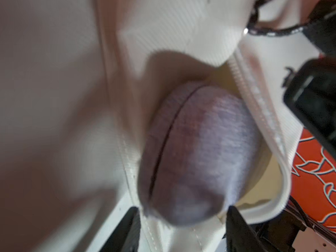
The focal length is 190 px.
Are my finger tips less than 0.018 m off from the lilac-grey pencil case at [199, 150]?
no
